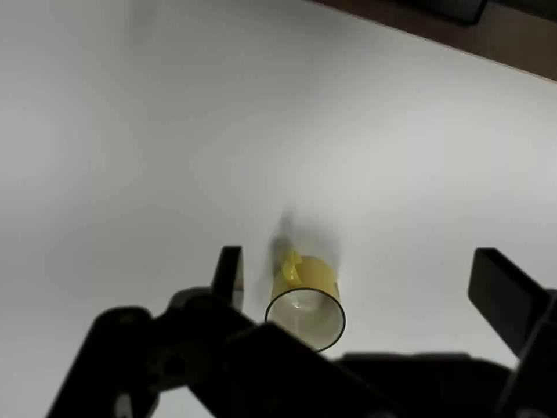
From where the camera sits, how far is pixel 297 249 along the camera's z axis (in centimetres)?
56.9

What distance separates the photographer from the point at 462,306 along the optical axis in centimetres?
59.0

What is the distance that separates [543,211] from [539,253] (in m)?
0.062

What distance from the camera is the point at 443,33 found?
1189 millimetres

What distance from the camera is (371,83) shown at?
47.8 cm

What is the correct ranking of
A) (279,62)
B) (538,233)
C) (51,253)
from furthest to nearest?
(51,253) > (538,233) > (279,62)

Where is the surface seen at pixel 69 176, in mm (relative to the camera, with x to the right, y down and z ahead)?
(-267, -42, 547)

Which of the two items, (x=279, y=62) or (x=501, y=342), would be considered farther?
(x=501, y=342)

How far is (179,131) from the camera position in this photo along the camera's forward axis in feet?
1.686

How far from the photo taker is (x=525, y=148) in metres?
0.496

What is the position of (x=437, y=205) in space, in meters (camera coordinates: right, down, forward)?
(0.198, -0.005, 0.531)

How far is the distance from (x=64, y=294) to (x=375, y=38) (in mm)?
546

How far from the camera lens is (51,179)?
1.807 feet

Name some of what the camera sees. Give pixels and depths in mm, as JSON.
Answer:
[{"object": "cup", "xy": [318, 273], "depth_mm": 529}]

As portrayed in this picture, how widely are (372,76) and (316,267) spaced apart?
23.8cm

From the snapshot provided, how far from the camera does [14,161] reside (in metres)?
0.544

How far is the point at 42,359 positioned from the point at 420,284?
595 mm
